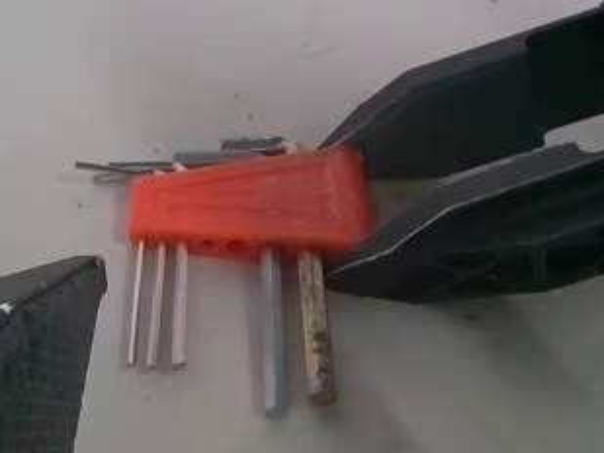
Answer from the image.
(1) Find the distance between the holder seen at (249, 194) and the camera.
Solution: 16.2 cm
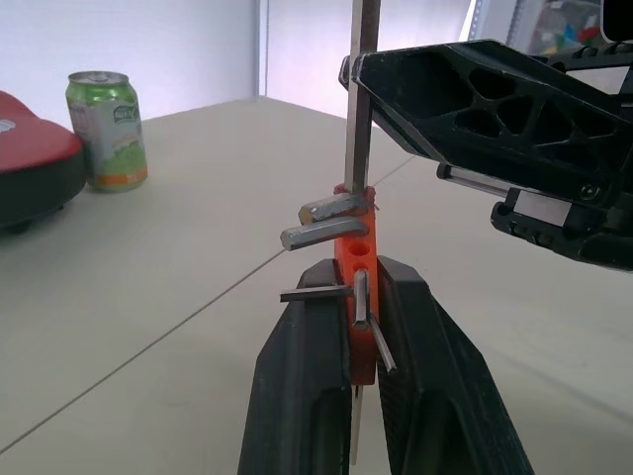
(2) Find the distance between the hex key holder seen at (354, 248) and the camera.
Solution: 8.7 cm
